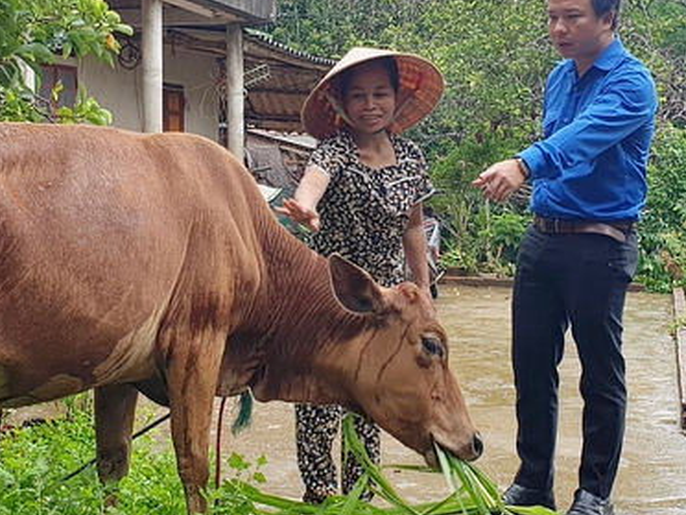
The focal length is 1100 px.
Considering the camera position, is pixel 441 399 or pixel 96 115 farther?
pixel 96 115

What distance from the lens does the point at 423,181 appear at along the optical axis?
4.56 metres

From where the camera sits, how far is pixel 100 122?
4.86 metres

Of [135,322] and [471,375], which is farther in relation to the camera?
[471,375]

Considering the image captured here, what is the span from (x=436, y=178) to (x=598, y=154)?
1275 centimetres

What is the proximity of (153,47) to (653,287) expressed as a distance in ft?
25.2

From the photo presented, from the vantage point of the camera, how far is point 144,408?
6366mm

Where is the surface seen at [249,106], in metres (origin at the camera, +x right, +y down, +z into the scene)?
(-1.49, -2.42, 17.61)

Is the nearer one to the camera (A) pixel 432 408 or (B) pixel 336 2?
(A) pixel 432 408

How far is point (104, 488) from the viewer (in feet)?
11.2

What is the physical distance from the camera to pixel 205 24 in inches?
505

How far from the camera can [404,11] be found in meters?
20.3

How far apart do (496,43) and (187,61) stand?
15.5 feet

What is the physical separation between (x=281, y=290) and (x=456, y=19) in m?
14.2

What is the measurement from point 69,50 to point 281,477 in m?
2.27

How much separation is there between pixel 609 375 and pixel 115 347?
89.3 inches

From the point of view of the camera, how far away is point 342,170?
4.38 m

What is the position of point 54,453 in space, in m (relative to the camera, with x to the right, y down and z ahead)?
(-1.13, 0.77, 4.24)

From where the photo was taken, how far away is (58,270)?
10.0ft

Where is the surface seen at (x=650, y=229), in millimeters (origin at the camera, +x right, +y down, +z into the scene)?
(4052, -373, 15239)

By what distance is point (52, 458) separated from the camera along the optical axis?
4121mm

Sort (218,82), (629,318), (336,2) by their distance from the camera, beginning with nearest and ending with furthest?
1. (629,318)
2. (218,82)
3. (336,2)

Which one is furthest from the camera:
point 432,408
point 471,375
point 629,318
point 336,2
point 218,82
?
point 336,2
